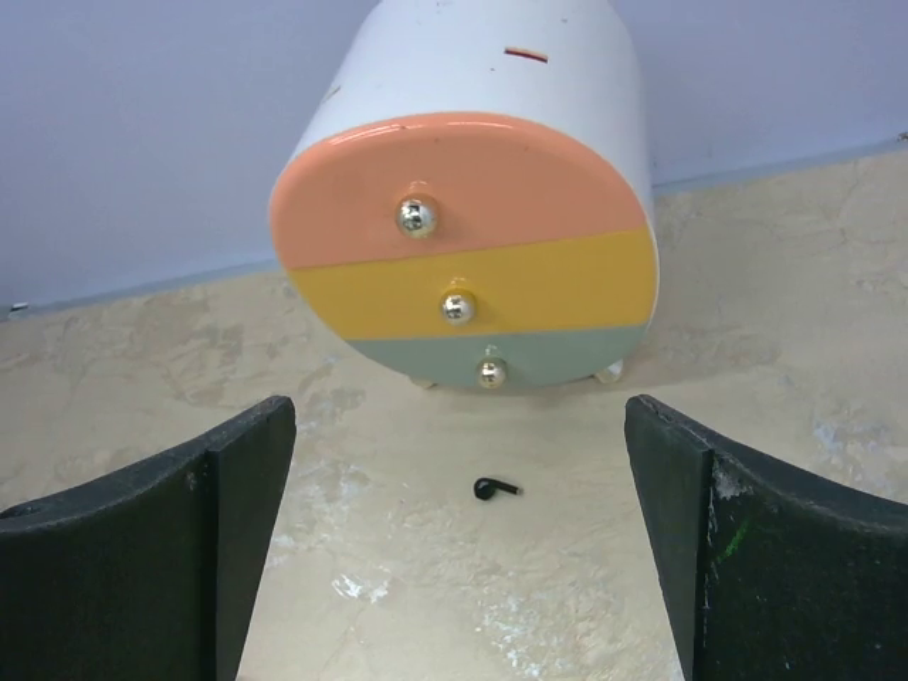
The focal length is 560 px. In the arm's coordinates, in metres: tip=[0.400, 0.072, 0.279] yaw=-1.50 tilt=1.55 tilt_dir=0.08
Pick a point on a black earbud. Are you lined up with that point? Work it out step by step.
Black earbud: at (484, 488)
Where the gripper would land if lowered straight down: (593, 617)
Error right in the image ≈ -0.066 m
Error up in the image ≈ 0.091 m
Image right, in the arm's axes = (cos(yaw), sin(yaw)) = (cos(-1.50), sin(-1.50)) = (0.071, -0.997)
Image up, in the arm's axes = (-sin(yaw), cos(yaw)) = (0.997, 0.071)
Move = error right × image right + error up × image up = -0.066 × (0.071, -0.997) + 0.091 × (0.997, 0.071) = (0.086, 0.072) m
Target = tip + move = (0.400, 0.072) + (0.086, 0.072) = (0.486, 0.144) m
Distance to move = √(0.086² + 0.072²) = 0.112 m
Lined up (within 0.02 m)? 0.112 ≥ 0.02, so no
